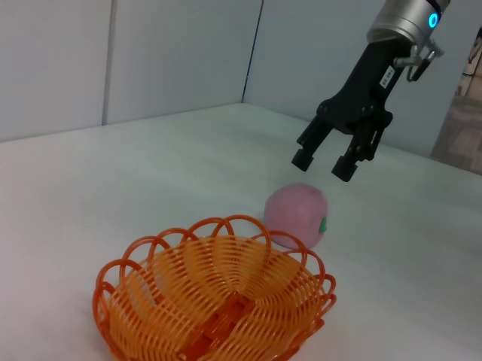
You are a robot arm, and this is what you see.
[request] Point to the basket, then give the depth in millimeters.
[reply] (215, 298), 303mm
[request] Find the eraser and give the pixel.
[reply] I can't find the eraser in this picture.
